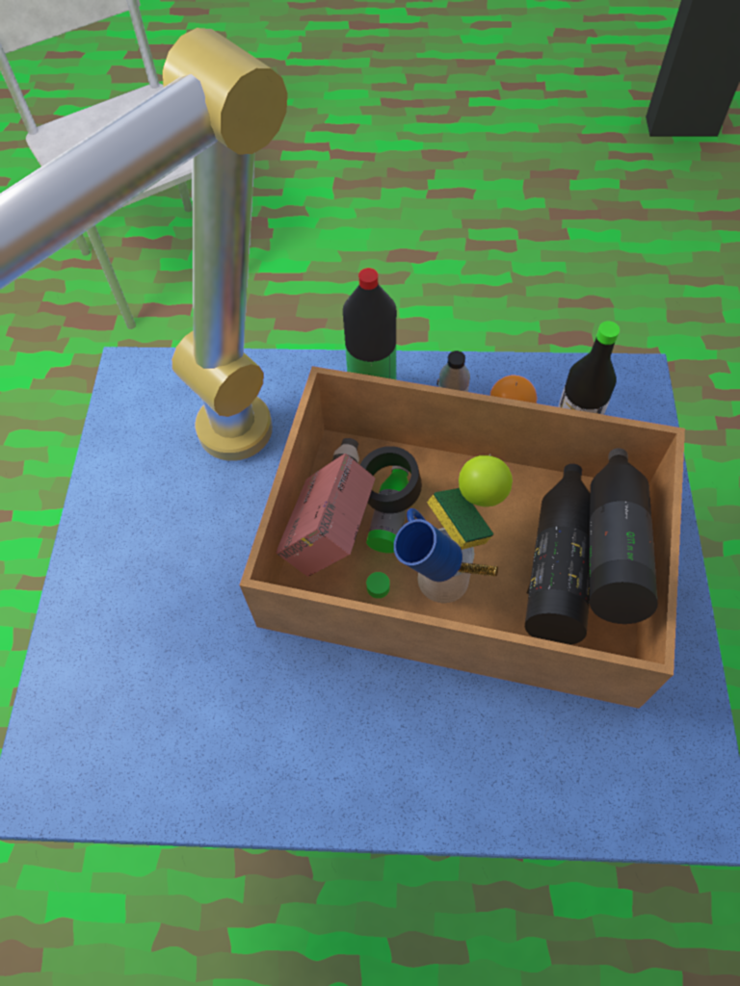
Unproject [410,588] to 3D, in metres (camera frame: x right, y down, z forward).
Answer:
(0.067, 0.156, 1.317)

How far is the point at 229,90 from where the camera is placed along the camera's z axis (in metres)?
0.918

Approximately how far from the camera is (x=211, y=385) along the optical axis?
1273 mm

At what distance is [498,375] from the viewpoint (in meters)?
1.530

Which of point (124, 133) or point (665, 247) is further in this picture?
point (665, 247)

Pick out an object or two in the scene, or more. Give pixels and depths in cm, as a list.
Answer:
- bottle (387,521): 131.8 cm

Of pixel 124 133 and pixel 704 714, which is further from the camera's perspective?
pixel 704 714

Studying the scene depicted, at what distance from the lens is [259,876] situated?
1765 mm

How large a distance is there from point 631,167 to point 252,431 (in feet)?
6.869

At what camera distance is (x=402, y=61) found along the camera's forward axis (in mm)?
3193

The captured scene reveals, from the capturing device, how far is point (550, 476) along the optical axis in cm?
141.5

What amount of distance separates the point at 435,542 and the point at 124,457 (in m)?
0.643

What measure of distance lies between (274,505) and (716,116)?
8.275ft

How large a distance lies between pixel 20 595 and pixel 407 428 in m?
1.254

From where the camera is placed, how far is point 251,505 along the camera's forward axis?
55.24 inches

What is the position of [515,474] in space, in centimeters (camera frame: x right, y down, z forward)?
(25.4, -3.3, 141.8)

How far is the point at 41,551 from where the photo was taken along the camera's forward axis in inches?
85.32
